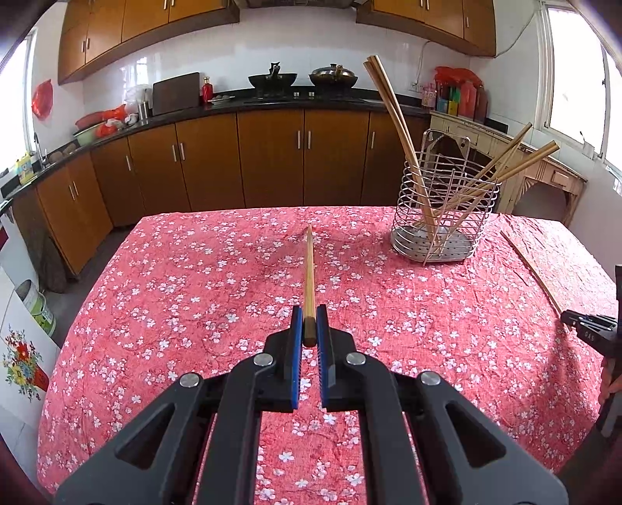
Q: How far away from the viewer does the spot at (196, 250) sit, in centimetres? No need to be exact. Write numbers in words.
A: Thirty-one centimetres
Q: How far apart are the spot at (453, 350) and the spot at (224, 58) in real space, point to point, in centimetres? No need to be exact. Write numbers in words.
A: Two hundred one centimetres
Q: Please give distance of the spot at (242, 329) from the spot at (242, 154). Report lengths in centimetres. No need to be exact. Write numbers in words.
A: One hundred twenty-six centimetres
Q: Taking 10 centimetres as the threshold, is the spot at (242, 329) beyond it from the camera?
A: Yes
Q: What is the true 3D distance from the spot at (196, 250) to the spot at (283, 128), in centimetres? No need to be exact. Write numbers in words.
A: One hundred twelve centimetres
